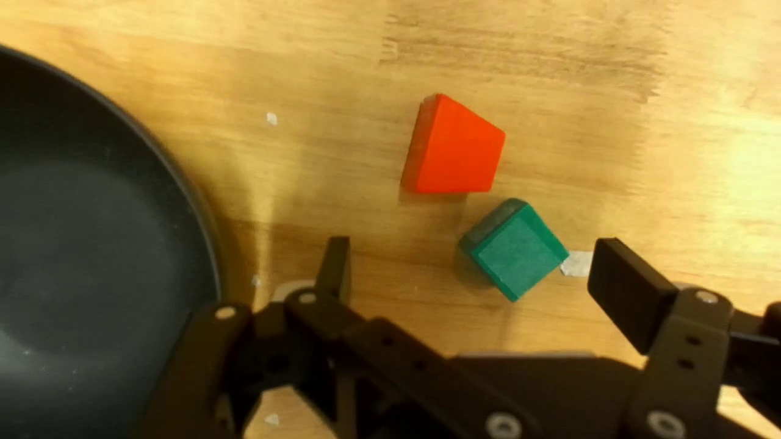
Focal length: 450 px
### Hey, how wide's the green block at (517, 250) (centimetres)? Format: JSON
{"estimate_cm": 3.5}

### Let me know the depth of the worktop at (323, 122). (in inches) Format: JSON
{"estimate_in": 8.2}

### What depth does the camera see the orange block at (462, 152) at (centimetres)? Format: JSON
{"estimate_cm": 17.5}

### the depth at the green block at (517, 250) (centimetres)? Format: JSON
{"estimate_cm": 19.8}

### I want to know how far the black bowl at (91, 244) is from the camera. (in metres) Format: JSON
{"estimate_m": 0.209}

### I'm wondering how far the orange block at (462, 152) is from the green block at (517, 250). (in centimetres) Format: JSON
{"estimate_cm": 5.4}

